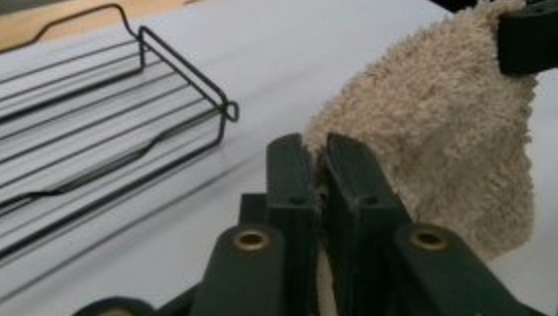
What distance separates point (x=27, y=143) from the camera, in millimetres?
Approximately 296 millimetres.

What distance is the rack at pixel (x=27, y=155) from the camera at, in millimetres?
Approximately 289 millimetres.

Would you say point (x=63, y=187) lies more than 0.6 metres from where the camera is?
No.

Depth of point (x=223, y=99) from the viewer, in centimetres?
Approximately 29.8 centimetres.

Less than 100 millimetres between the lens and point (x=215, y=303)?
Yes.

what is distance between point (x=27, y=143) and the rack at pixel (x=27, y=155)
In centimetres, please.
Approximately 1.2 centimetres.

